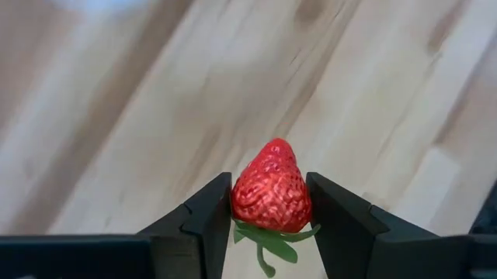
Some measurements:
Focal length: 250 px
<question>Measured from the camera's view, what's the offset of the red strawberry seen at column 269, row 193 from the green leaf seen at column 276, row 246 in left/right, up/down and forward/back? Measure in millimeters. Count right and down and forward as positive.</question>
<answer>(-3, -22, -9)</answer>
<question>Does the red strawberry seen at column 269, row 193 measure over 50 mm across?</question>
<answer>no</answer>
